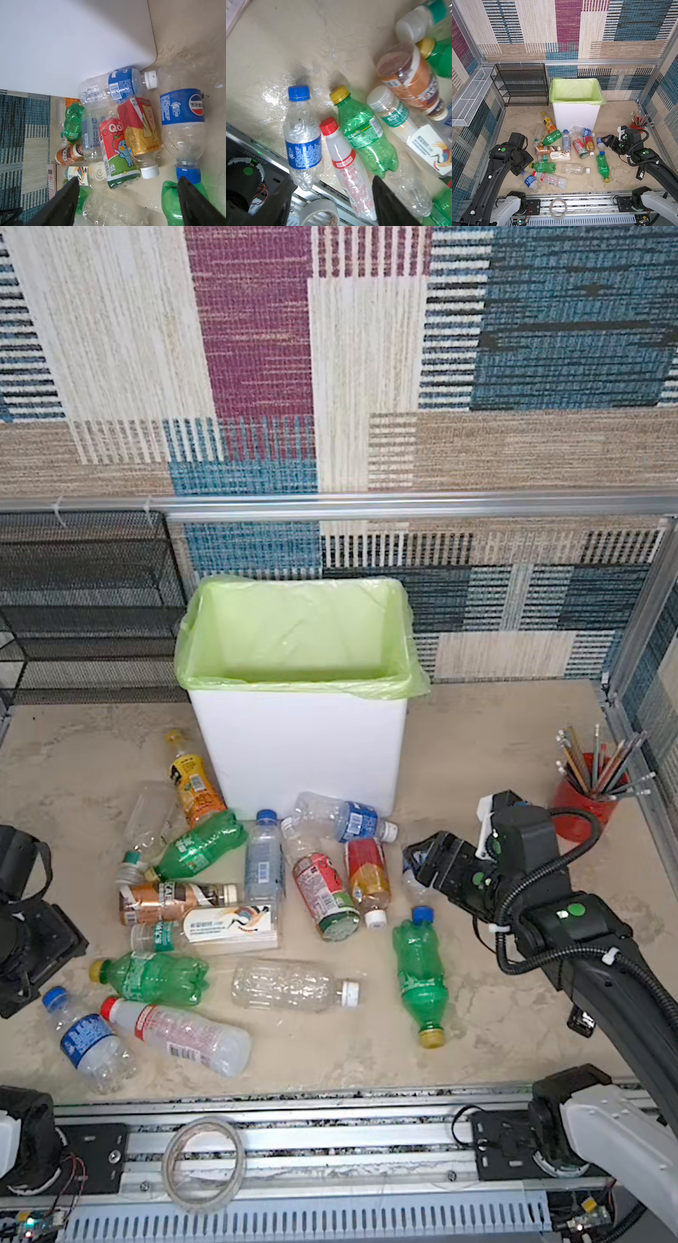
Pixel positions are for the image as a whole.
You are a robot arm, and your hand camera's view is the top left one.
From where this photo was taken, how far away is the Pepsi-labelled bottle at 182,109? -> Roughly 16.3 cm.
Horizontal and vertical move so the jaws point at the Pepsi-labelled bottle at 182,109? -> Slide 7.1 cm to the right and 1.6 cm up.
